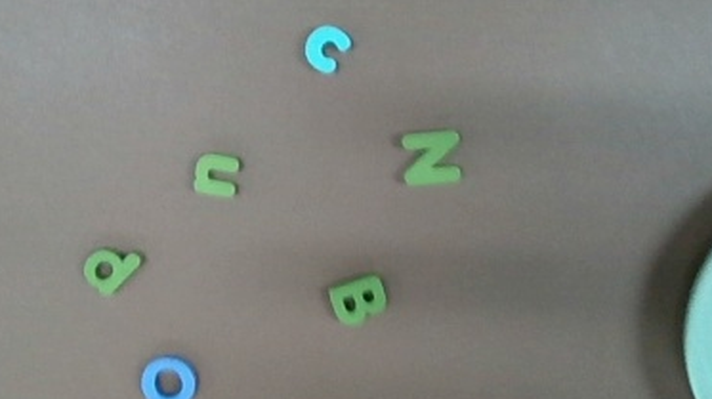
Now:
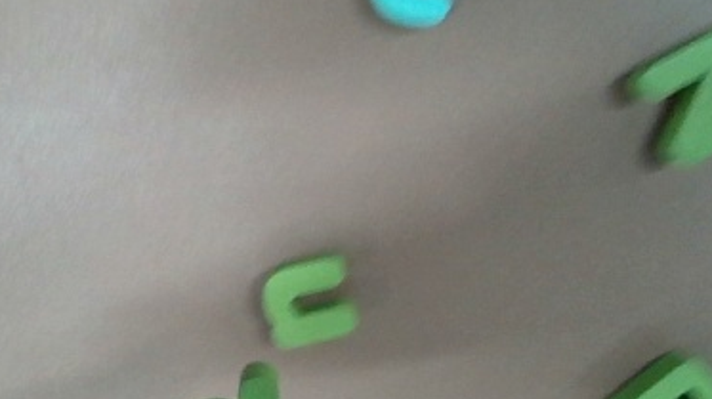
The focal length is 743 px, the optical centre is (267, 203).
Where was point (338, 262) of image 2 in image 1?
[238, 161]
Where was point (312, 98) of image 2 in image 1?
[258, 82]
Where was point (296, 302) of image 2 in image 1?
[210, 172]
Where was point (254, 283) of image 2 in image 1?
[195, 155]
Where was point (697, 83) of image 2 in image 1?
[425, 150]
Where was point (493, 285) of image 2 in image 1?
[304, 204]
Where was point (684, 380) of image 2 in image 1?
[368, 284]
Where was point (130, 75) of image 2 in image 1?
[181, 35]
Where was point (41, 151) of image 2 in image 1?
[124, 51]
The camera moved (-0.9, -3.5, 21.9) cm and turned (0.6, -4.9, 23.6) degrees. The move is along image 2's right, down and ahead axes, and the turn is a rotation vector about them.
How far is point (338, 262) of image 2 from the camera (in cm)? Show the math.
In image 1: (238, 161)
Lens distortion: small
Corrected for the turn = (238, 161) rotated by (-0.6, 4.9, -23.6) degrees = (287, 171)
Parallax in y = 171 - 262 = -91 px
Pixels from centre = 171 - 203 = -32 px
Depth = (focal length * move down - pixels from centre * move ahead) / parallax = (743 * (-3.5) - (-32) * 21.9) / (-91) = (-2600.5 - (-700.8)) / (-91) = -1899.7 / (-91) = 20.9 cm
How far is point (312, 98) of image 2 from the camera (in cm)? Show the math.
In image 1: (258, 82)
Lens distortion: small
Corrected for the turn = (258, 82) rotated by (-0.6, 4.9, -23.6) degrees = (274, 91)
Parallax in x = 274 - 312 = -38 px
Pixels from centre = 274 - 267 = 7 px
Depth = (focal length * move right - pixels from centre * move ahead) / parallax = (743 * (-0.9) - 7 * 21.9) / (-38) = (-668.7 - 153.3) / (-38) = -822 / (-38) = 21.6 cm
